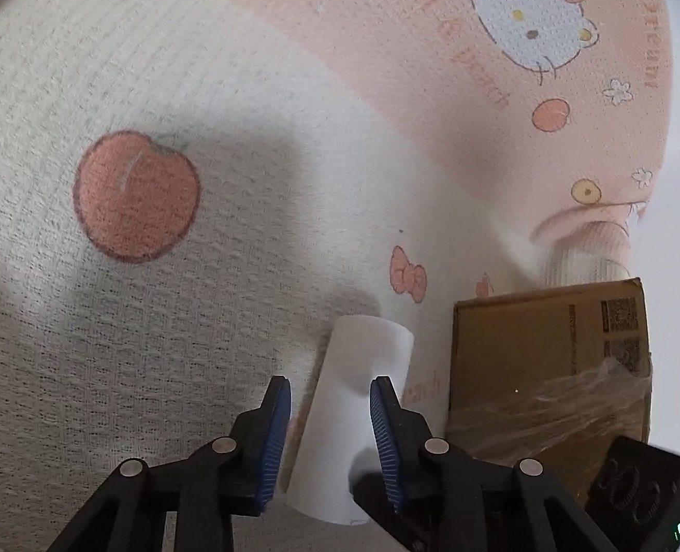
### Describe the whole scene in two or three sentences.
A black gripper with ridged blue-grey fingertips is positioned around a plain white cylinder lying on a textured cream and pink fabric. The fabric is printed with peaches, bows, flowers and a cartoon animal face. A brown cardboard box with some clear plastic on it sits to the right.

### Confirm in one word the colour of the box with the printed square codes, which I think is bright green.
Brown

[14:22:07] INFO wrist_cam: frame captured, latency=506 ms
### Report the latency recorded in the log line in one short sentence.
The recorded latency is 506 ms.

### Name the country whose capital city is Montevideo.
Uruguay

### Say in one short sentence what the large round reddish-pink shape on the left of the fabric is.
It is a printed picture of a peach.

### Need to know the nearer one: the point at column 582, row 161 or the pink-and-cream blanket near column 145, row 333.
pink-and-cream blanket near column 145, row 333

